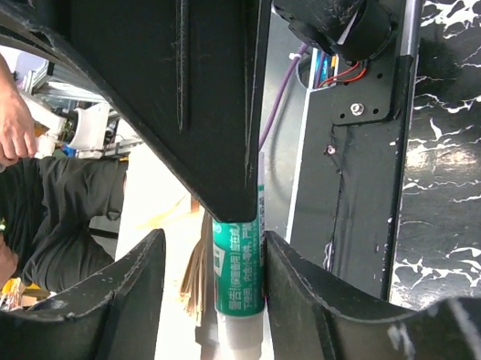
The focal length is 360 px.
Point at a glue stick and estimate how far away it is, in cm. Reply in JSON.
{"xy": [237, 242], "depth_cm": 12.4}
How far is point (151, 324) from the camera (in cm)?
10.8
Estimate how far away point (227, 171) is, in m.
0.116
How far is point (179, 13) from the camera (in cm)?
10.3
